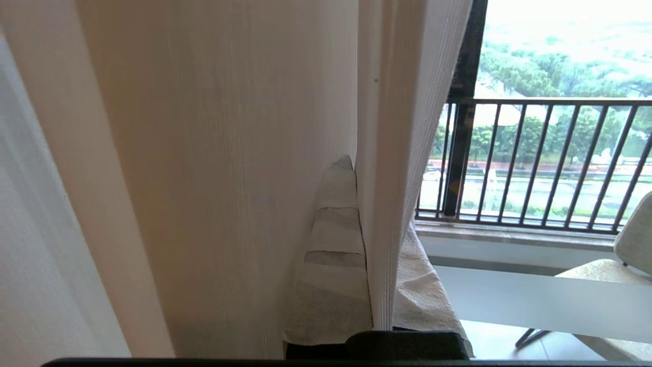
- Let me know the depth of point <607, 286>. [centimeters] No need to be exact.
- Around 128cm
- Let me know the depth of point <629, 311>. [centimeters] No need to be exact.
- Around 118cm
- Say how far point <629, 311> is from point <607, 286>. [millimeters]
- Around 110mm
